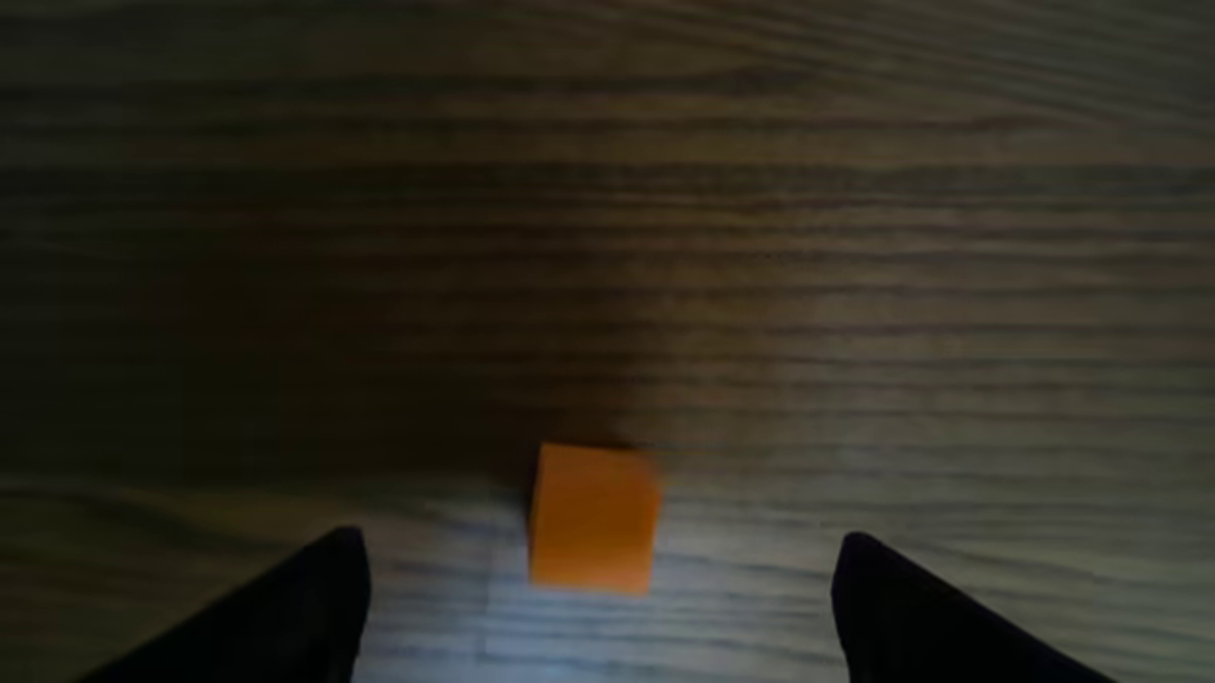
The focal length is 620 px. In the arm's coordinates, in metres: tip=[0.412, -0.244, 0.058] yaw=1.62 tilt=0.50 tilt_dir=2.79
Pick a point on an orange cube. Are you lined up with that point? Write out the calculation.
Orange cube: pixel (593, 516)
Where the gripper would land: (570, 507)
Error right in the picture: about 0.005 m
Error up in the picture: about -0.002 m
Picture right, in the arm's axes = (cos(yaw), sin(yaw)) = (cos(1.62), sin(1.62)) = (-0.049, 0.999)
Picture up, in the arm's axes = (-sin(yaw), cos(yaw)) = (-0.999, -0.049)
Move = error right * picture right + error up * picture up = 0.005 * (-0.049, 0.999) + (-0.002) * (-0.999, -0.049) = (0.002, 0.005) m
Target = tip + move = (0.412, -0.244) + (0.002, 0.005) = (0.414, -0.239) m
Distance to move = sqrt(0.002^2 + 0.005^2) = 0.005 m
Lined up (within 0.02 m)? 0.005 < 0.02, so yes
